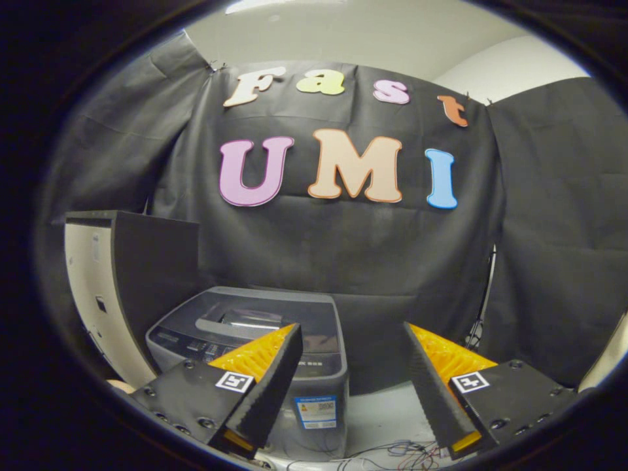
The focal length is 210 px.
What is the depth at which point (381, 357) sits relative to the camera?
0.699 m

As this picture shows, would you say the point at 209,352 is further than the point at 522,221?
No

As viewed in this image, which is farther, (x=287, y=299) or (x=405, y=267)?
(x=405, y=267)

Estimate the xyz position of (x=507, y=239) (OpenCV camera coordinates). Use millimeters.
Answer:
(858, 11, 675)

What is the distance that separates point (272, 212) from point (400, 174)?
0.479 m

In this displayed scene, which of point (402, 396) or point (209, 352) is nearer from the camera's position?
point (209, 352)

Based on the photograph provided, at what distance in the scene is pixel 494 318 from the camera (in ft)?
2.305

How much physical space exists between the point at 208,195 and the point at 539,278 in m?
1.407

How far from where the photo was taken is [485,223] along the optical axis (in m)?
0.713

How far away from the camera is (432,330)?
71.2 cm

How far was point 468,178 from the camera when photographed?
70.6 centimetres

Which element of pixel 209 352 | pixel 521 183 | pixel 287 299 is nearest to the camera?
pixel 209 352

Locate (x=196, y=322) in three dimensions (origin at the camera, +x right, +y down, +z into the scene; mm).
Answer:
(-254, 196, 359)

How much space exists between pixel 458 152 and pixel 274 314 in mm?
975

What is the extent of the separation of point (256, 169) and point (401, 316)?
827 mm

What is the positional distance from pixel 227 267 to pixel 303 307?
0.413 m

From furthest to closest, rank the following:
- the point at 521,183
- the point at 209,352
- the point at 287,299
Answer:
the point at 521,183 > the point at 287,299 > the point at 209,352

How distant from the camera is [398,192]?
0.706 meters

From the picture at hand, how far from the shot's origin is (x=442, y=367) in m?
0.073

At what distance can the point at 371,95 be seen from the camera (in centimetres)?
72.4

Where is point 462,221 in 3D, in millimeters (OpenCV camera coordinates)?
(580, -72, 698)

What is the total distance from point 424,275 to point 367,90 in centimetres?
94.2

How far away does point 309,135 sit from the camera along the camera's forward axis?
0.708 metres
